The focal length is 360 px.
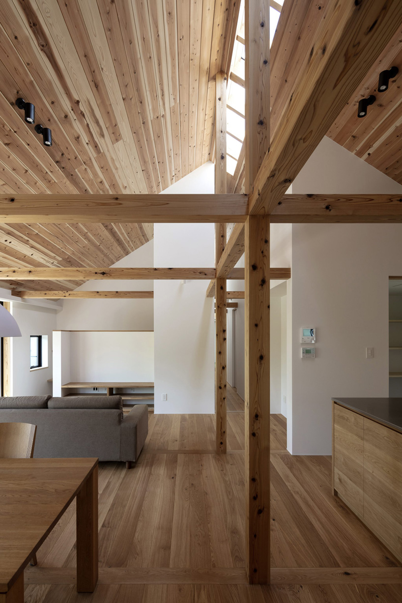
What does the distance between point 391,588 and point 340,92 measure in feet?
8.42

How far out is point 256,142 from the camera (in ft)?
6.57

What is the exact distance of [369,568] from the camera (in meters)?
2.25

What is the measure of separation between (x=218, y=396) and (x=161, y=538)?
2.03 m

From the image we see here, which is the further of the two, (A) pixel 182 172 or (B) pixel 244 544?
(A) pixel 182 172

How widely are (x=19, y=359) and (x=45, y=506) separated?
6.57m

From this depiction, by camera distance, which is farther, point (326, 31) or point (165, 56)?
point (165, 56)

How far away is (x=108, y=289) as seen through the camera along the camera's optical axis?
8844 mm

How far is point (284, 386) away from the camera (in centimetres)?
616

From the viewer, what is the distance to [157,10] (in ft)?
9.68

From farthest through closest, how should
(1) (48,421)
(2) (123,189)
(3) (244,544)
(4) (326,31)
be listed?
(2) (123,189)
(1) (48,421)
(3) (244,544)
(4) (326,31)

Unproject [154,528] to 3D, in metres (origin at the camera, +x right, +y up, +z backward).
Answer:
(-0.35, -1.70, -2.72)

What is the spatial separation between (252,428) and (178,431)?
3491mm

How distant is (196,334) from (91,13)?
4797mm

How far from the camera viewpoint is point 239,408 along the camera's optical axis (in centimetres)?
693

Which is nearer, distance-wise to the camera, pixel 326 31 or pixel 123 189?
pixel 326 31

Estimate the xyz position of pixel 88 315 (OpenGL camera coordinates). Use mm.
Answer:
(-2798, -354, -9008)

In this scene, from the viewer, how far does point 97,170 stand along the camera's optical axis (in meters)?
4.50

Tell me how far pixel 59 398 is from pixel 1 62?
123 inches

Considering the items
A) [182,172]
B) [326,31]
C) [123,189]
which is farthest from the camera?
[182,172]

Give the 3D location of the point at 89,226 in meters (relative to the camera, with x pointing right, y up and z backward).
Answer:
(-1.83, 1.22, -5.93)

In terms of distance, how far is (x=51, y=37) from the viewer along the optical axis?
2.64m

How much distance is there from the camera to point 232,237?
9.39ft
